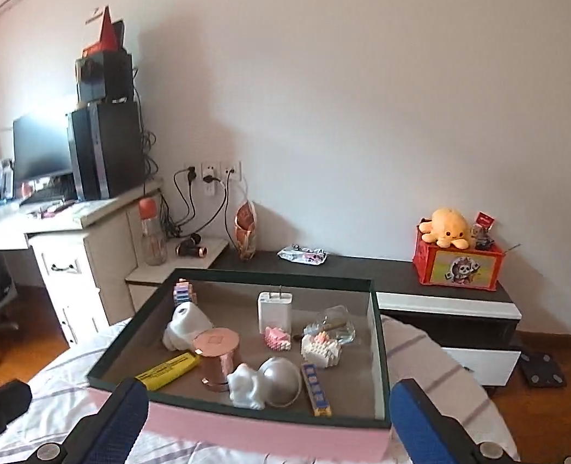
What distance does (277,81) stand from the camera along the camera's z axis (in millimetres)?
1235

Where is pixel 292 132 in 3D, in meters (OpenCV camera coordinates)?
(0.030, -0.396, 1.294)

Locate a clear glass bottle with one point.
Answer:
[336, 326]

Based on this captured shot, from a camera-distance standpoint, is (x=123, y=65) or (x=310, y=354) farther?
(x=123, y=65)

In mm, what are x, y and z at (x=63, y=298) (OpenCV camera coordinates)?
(-841, 218, 1056)

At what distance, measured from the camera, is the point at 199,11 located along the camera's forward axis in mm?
1169

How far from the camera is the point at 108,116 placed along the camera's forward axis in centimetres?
107.7

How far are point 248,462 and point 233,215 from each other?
124.3 cm

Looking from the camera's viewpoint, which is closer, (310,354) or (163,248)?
(310,354)

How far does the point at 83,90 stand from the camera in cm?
104.2

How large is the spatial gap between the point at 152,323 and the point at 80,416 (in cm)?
15.1

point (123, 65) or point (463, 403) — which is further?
point (123, 65)

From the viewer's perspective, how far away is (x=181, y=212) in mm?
1457

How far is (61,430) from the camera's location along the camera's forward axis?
24.1 centimetres

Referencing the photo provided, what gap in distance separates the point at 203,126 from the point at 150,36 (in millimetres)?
518

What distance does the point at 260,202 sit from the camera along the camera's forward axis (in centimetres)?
140.7

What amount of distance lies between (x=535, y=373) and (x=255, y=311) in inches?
59.07

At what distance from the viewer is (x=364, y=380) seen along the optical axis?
1.080ft
